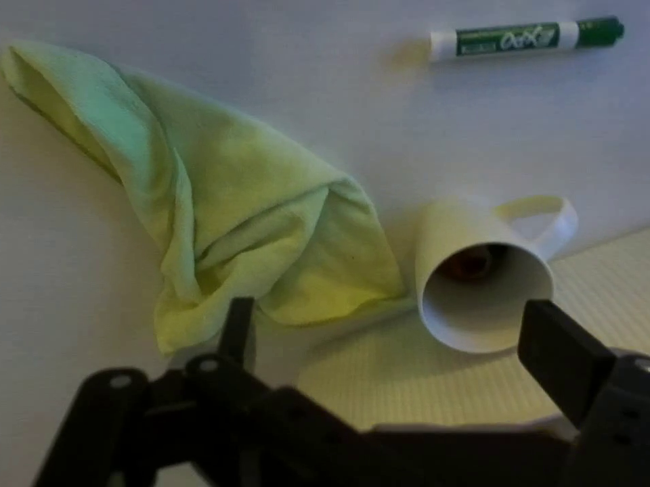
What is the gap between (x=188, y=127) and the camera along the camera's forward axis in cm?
37.4

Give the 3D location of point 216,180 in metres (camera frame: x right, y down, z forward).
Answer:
(-0.084, -0.049, 0.378)

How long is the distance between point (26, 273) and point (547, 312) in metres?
0.465

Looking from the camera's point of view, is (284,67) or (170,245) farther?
(170,245)

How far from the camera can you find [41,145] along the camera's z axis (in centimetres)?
40.0

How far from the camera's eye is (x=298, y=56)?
360 millimetres

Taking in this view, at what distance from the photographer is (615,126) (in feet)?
1.216

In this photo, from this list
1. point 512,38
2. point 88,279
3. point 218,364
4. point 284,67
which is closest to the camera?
point 218,364

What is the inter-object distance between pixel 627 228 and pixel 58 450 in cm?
43.0

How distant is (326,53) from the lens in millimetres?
358

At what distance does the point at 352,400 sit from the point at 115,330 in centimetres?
25.9

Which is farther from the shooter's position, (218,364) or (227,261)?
(227,261)

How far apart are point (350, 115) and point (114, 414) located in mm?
316

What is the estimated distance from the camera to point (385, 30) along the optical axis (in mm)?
349

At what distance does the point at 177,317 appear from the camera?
409 mm

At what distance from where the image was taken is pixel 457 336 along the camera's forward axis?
1.110 feet

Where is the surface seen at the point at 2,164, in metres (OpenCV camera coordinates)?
(-0.276, -0.068, 0.410)

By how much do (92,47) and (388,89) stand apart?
0.224 m

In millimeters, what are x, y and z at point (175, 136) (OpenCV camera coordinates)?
(-116, -82, 377)

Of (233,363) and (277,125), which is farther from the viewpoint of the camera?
(277,125)

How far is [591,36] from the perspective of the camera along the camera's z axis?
0.333 metres

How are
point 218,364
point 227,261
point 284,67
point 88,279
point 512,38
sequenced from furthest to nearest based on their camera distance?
point 88,279, point 227,261, point 284,67, point 512,38, point 218,364

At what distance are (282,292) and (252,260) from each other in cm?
4.8
